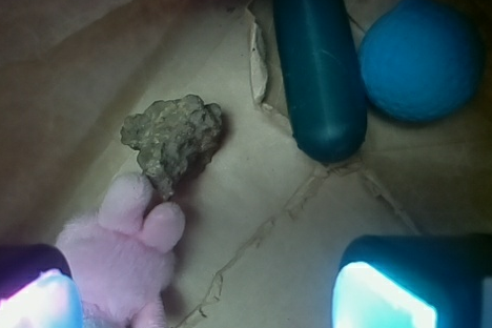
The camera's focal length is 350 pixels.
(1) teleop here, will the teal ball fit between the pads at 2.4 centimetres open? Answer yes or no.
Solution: No.
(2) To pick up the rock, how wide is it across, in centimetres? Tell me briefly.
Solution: That'd be about 3.6 centimetres.
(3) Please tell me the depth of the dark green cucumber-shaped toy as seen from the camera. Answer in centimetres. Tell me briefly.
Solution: Roughly 11.5 centimetres.
